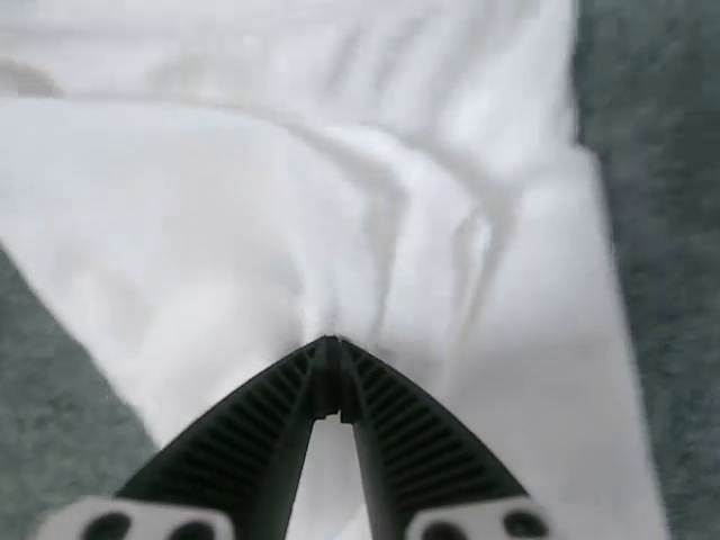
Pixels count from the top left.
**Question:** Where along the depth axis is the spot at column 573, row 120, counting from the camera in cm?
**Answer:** 11.3cm.

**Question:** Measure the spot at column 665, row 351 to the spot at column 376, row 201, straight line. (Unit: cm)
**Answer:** 8.9cm.

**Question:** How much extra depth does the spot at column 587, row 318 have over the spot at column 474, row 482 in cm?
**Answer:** 4.0cm.

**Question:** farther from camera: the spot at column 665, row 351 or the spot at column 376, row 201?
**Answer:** The spot at column 665, row 351.

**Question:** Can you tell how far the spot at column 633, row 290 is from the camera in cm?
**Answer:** 12.9cm.

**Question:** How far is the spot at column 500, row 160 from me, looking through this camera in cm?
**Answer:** 11.1cm.

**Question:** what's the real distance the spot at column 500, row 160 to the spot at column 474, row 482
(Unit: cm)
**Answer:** 6.6cm.

